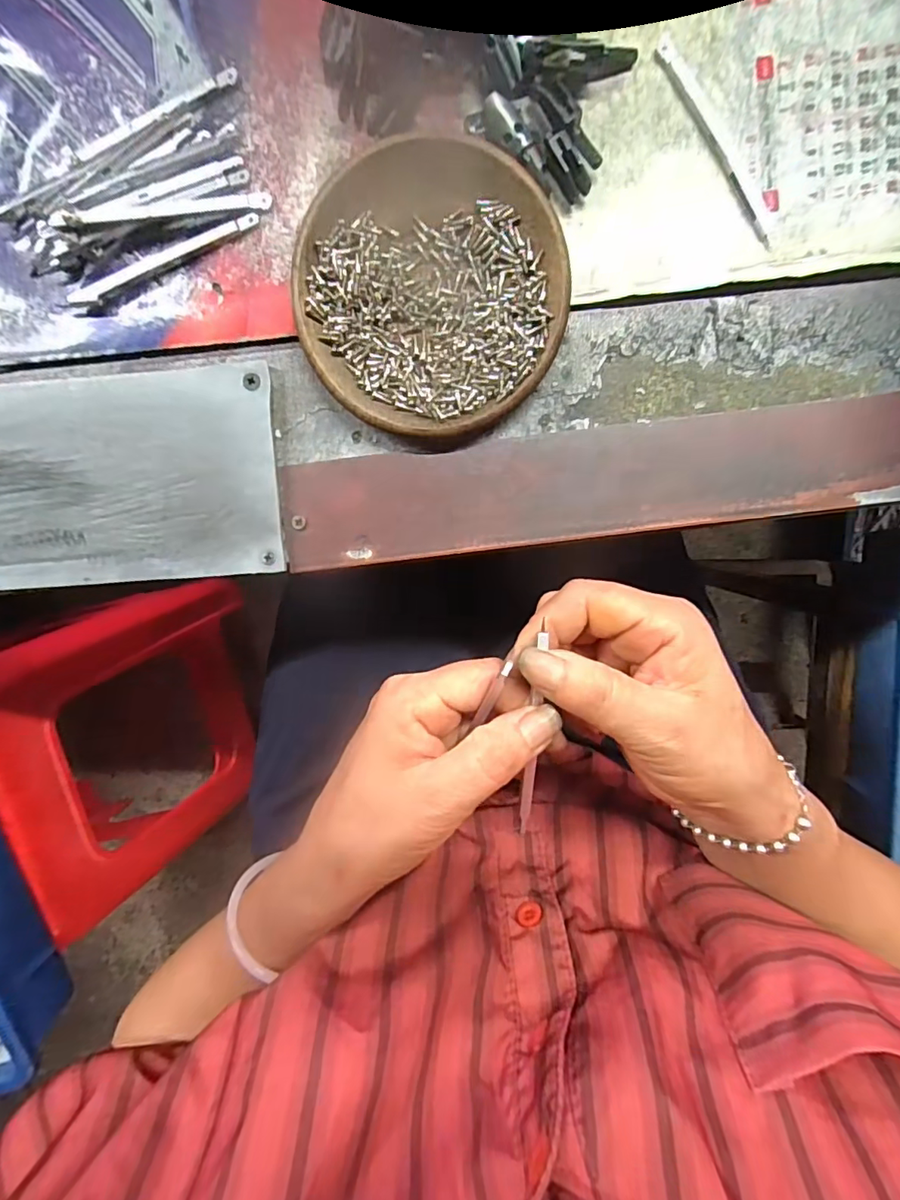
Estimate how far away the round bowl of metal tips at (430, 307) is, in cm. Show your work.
Edges: (432, 135), (432, 441)
True size ≈ 13.2 cm
Apparent size = 441 − 135 = 306 px
Focal length ≈ 530 px
Distance = focal length × true size ÷ apparent size = 530 × 13.2 ÷ 306 = 22.9 cm
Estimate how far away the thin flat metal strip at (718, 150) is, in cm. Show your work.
Edges: (661, 42), (770, 232)
True size ≈ 9.4 cm
Apparent size = √((770 − 661)² + (232 − 42)²) = 219 px
Distance = focal length × true size ÷ apparent size = 530 × 9.4 ÷ 219 = 22.7 cm
